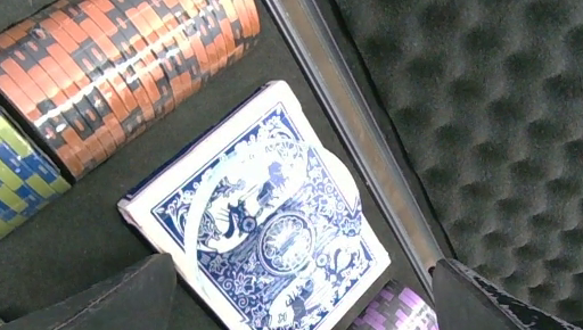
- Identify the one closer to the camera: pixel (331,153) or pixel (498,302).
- pixel (498,302)
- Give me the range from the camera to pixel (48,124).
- 12.0 cm
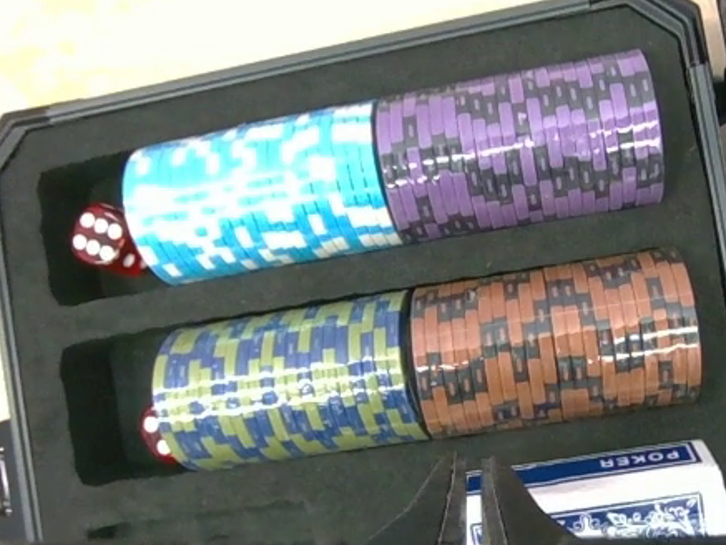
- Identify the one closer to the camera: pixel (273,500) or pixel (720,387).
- pixel (720,387)
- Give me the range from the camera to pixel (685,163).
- 17.4 cm
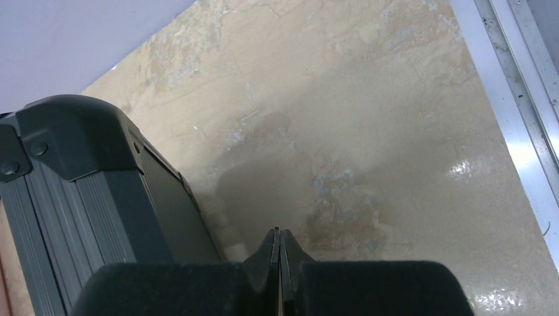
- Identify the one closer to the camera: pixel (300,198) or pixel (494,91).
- pixel (494,91)
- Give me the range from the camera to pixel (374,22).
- 25.3 cm
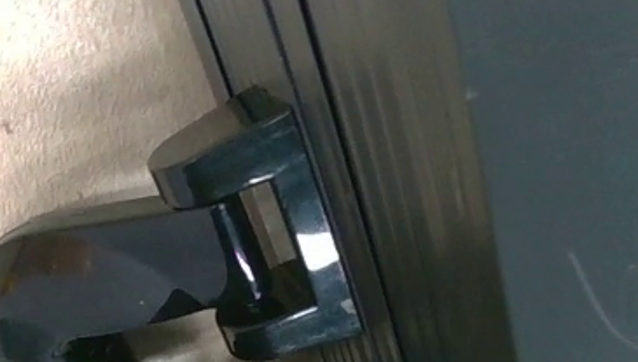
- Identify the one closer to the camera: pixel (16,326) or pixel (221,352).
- pixel (16,326)
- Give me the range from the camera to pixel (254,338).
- 11.0 cm
